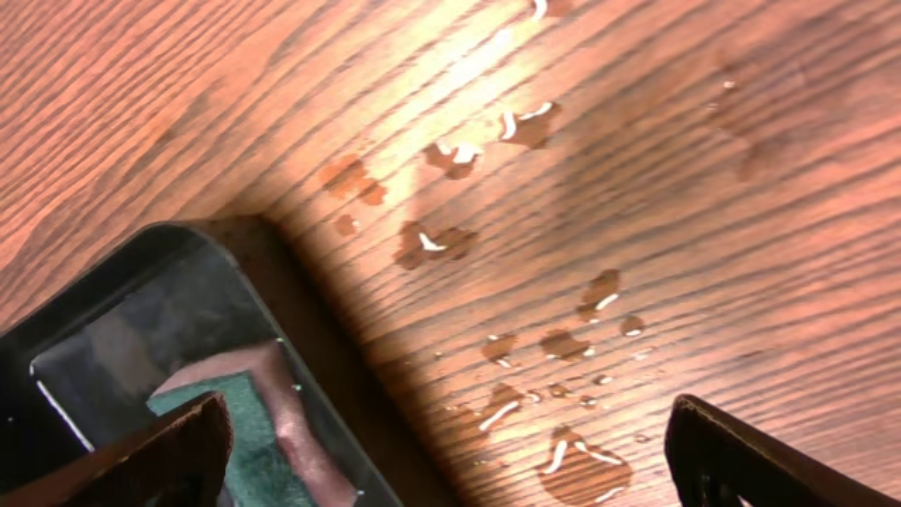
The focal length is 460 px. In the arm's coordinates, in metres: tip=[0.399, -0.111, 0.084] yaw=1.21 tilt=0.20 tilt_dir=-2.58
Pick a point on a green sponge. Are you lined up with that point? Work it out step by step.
Green sponge: pixel (263, 485)
Spot straight below the gripper: (484, 273)
Gap right in the picture ≈ -0.089 m
Gap up in the picture ≈ -0.091 m
Picture right, in the arm's axes = (cos(yaw), sin(yaw)) = (cos(1.21), sin(1.21)) = (0.353, 0.936)
Picture up, in the arm's axes = (-sin(yaw), cos(yaw)) = (-0.936, 0.353)
Move = gap right × picture right + gap up × picture up = -0.089 × (0.353, 0.936) + (-0.091) × (-0.936, 0.353) = (0.054, -0.115) m
Target = tip + move = (0.399, -0.111) + (0.054, -0.115) = (0.453, -0.226) m
Distance to move = √(0.054² + (-0.115)²) = 0.127 m
Lined up (within 0.02 m)? 0.127 ≥ 0.02, so no
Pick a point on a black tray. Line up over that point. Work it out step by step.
Black tray: pixel (202, 290)
Spot straight below the gripper: (484, 273)
Gap right in the picture ≈ -0.126 m
Gap up in the picture ≈ -0.015 m
Picture right, in the arm's axes = (cos(yaw), sin(yaw)) = (cos(1.21), sin(1.21)) = (0.353, 0.936)
Picture up, in the arm's axes = (-sin(yaw), cos(yaw)) = (-0.936, 0.353)
Move = gap right × picture right + gap up × picture up = -0.126 × (0.353, 0.936) + (-0.015) × (-0.936, 0.353) = (-0.030, -0.123) m
Target = tip + move = (0.399, -0.111) + (-0.030, -0.123) = (0.369, -0.234) m
Distance to move = √((-0.030)² + (-0.123)²) = 0.127 m
Lined up before moving (within 0.02 m)? 0.127 ≥ 0.02, so no
